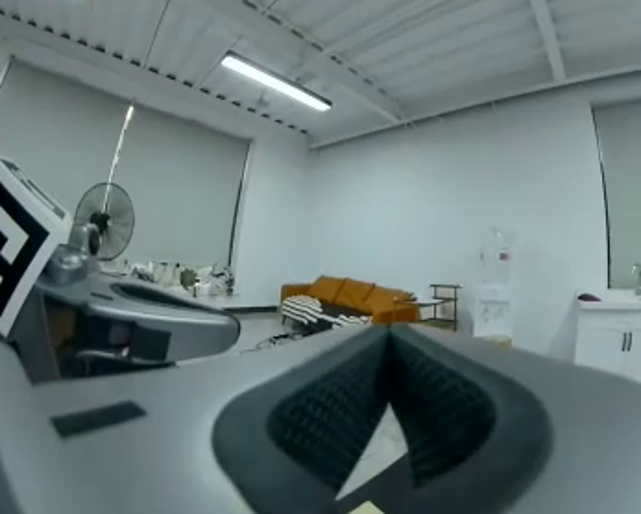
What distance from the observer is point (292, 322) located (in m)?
3.962

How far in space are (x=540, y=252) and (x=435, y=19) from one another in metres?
2.247

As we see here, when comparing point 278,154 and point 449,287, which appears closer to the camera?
point 449,287

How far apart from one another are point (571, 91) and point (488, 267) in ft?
6.343

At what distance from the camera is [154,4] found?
170.4 cm

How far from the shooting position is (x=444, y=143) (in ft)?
9.091

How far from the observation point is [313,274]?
176.07 inches

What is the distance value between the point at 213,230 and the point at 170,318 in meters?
4.176

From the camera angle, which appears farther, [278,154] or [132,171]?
[278,154]

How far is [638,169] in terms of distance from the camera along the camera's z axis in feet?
4.343

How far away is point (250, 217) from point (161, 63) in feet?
7.832

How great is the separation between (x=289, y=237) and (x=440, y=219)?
2549mm

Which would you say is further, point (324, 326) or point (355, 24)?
point (324, 326)

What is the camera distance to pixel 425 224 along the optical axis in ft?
9.784

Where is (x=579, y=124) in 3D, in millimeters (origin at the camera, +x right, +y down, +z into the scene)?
(2334, -1092, 1648)

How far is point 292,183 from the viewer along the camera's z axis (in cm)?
454.8

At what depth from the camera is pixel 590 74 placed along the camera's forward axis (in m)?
1.342

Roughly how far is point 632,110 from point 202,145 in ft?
16.865

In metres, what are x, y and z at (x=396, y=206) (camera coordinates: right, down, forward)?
(0.922, -0.607, 3.301)

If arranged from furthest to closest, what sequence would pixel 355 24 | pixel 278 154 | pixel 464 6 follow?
1. pixel 278 154
2. pixel 355 24
3. pixel 464 6

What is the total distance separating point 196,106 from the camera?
3403mm

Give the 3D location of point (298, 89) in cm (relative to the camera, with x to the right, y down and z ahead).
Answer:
(-27.4, -158.6, 240.6)

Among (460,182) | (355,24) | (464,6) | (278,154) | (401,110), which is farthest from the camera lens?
(278,154)
